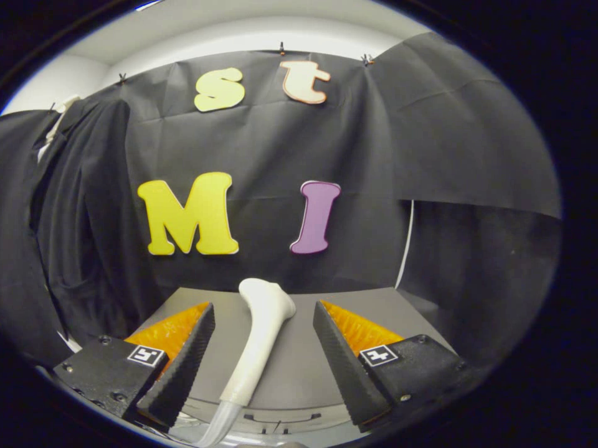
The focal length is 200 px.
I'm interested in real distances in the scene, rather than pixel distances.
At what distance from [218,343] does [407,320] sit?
13.57 inches

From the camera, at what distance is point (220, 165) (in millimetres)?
599

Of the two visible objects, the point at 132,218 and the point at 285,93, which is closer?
the point at 132,218

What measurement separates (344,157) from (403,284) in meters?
0.63

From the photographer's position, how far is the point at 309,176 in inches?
26.86

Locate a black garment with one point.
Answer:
(81,218)

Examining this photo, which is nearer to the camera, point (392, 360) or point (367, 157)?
point (392, 360)

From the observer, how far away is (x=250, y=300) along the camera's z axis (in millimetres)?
297

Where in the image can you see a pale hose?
[218,426]

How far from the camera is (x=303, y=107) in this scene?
620mm

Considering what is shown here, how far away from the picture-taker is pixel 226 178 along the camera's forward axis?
591 mm

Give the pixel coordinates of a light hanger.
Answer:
(61, 109)

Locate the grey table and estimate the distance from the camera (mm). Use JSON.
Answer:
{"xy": [393, 311], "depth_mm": 356}

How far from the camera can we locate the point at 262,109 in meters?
0.60

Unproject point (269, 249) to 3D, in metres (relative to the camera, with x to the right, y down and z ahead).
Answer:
(-0.102, 0.103, 0.701)

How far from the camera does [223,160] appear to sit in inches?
23.60

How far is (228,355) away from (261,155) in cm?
62.3

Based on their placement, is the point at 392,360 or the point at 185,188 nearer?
the point at 392,360

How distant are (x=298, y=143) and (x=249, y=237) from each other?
0.41 metres

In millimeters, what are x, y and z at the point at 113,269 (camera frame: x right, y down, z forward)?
(-281, 79, 209)

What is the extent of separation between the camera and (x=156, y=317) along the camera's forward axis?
0.886 ft

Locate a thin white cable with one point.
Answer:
(407, 242)
